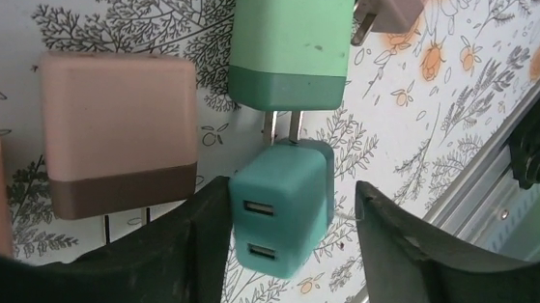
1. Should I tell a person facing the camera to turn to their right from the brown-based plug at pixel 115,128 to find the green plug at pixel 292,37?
No
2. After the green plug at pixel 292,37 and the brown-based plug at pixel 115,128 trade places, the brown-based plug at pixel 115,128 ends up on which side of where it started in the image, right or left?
Right
